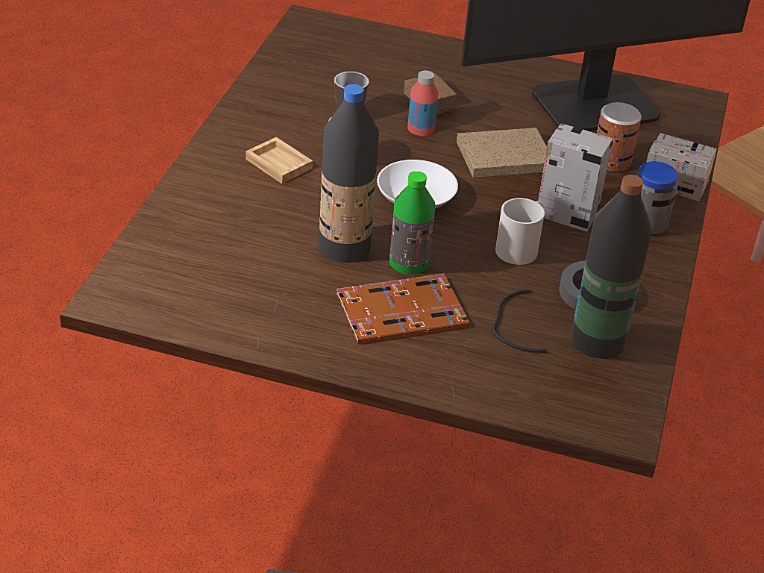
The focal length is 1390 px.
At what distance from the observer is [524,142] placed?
260.9 cm

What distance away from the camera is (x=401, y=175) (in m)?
2.516

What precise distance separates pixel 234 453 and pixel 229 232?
35.12 inches

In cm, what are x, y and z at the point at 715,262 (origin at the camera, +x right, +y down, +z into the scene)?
(90.8, -6.6, 379.3)

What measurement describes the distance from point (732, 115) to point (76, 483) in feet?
7.967

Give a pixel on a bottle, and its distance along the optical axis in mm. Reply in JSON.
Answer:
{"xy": [423, 105], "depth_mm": 2602}

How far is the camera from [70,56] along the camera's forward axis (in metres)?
4.404

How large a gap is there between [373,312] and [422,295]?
0.307 feet

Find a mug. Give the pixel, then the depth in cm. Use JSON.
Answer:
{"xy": [519, 230], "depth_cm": 231.3}

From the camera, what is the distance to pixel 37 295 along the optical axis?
3.507 m

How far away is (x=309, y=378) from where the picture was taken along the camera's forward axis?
2.115 meters

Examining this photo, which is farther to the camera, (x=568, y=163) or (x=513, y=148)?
(x=513, y=148)

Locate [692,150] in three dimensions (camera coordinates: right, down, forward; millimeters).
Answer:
(563, -248, 2530)

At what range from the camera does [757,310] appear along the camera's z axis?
11.954ft

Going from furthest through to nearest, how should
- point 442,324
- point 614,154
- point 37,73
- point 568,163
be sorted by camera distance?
point 37,73, point 614,154, point 568,163, point 442,324

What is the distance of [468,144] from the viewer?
259.3 cm

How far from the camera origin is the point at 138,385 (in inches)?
129.16

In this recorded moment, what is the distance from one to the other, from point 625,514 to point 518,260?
0.949m

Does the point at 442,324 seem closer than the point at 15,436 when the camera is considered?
Yes
